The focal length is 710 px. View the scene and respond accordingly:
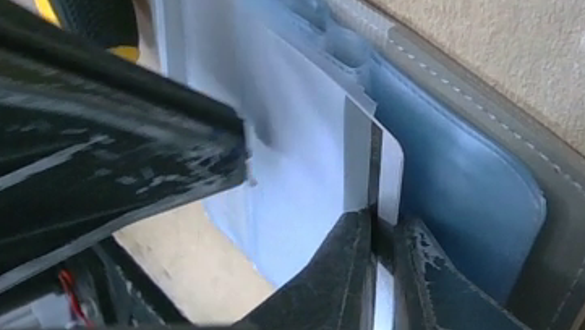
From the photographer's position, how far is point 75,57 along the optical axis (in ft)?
0.50

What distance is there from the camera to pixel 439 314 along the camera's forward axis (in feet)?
0.29

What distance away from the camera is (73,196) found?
16.1cm

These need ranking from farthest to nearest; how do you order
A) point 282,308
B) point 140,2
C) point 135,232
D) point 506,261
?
point 135,232
point 140,2
point 506,261
point 282,308

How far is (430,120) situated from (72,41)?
7.8cm

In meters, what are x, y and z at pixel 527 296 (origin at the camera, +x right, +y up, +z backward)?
(0.043, -0.024, -0.126)

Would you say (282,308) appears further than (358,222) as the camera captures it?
No

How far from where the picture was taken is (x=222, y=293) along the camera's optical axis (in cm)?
29.2

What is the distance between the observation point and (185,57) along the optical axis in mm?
210

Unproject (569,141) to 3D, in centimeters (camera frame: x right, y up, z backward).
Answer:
(4.5, 0.4, -11.0)

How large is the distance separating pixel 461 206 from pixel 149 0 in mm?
148

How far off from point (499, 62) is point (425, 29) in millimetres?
19

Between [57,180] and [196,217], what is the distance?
12.8 centimetres

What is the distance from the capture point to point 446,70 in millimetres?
126

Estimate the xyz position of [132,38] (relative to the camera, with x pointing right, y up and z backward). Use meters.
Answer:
(-0.052, 0.043, -0.241)

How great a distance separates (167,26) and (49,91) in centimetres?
7.0

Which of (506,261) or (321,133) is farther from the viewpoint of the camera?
(321,133)

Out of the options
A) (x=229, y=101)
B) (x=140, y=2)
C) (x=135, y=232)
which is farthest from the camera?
(x=135, y=232)

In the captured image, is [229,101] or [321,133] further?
[229,101]

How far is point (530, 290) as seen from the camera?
12.5 cm

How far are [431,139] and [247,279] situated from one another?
0.14 metres

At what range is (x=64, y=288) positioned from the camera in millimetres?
521

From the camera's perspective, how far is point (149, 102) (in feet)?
0.51
